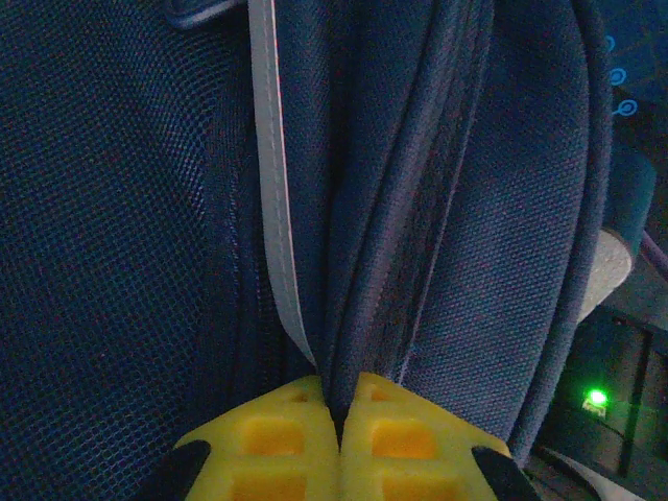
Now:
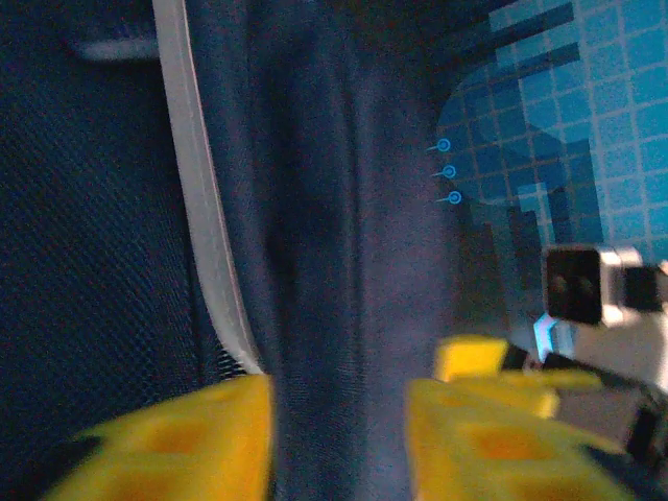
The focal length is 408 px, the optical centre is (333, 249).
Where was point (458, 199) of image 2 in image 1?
[633, 109]
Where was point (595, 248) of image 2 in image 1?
moved
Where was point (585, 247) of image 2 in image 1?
moved
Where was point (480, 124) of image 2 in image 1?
[661, 0]
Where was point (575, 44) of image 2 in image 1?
out of view
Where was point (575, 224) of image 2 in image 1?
out of view
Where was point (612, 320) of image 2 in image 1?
out of view
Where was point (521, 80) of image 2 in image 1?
out of view
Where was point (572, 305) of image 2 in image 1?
moved
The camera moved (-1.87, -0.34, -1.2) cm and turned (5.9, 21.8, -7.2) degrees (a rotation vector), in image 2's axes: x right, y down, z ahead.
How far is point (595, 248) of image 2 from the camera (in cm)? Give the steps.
Same point in image 1: it moved, so can't triangulate
Depth ~ 20.3 cm
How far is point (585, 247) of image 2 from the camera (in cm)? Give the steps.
Same point in image 1: it moved, so can't triangulate
Depth ~ 20.9 cm
